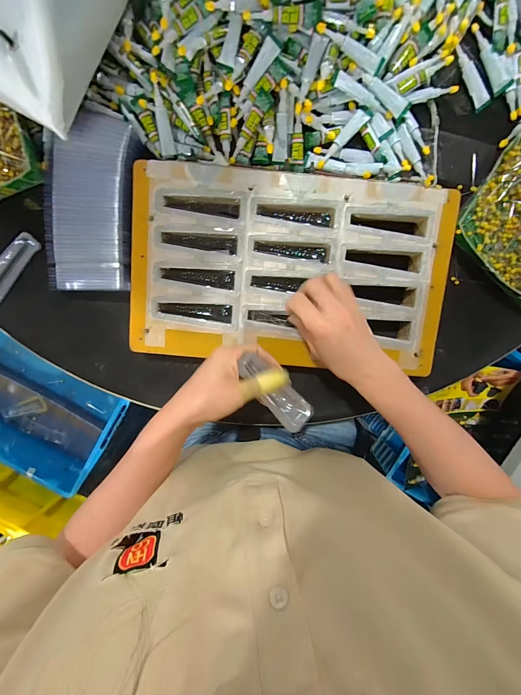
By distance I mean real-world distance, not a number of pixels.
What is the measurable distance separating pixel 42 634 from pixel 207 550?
9.4 centimetres

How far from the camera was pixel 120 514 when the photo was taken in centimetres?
27.3

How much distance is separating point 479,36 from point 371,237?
26.8 cm

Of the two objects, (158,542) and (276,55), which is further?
(276,55)

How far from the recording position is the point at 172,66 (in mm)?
354

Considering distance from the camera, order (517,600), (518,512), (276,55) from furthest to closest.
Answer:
(276,55) > (518,512) > (517,600)

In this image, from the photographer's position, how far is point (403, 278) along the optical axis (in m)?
0.376

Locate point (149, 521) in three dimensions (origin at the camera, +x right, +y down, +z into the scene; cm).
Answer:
(-8.5, 13.3, 23.3)

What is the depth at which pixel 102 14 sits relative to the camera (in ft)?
1.083

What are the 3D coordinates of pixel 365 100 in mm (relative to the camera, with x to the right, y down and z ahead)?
(122, -289, 357)

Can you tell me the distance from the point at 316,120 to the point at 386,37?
11.1cm

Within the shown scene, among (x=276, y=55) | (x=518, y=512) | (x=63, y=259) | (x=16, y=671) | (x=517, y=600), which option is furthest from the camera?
(x=63, y=259)

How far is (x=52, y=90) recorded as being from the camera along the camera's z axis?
0.306 meters

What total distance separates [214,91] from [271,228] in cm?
16.6

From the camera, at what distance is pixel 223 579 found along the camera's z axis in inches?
7.43

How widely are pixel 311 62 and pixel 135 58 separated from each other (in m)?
0.204

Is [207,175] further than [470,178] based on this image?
No

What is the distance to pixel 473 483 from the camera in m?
0.313

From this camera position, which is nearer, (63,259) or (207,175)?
(207,175)

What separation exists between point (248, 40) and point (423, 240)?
0.975 feet

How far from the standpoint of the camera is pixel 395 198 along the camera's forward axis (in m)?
0.362

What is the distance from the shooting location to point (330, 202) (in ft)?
1.186

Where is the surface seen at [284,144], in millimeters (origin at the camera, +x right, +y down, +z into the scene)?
(29, -245, 371)
